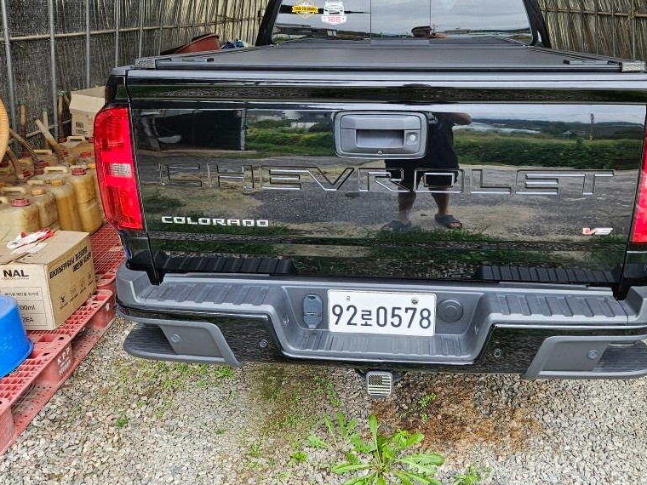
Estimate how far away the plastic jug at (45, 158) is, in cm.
537.9
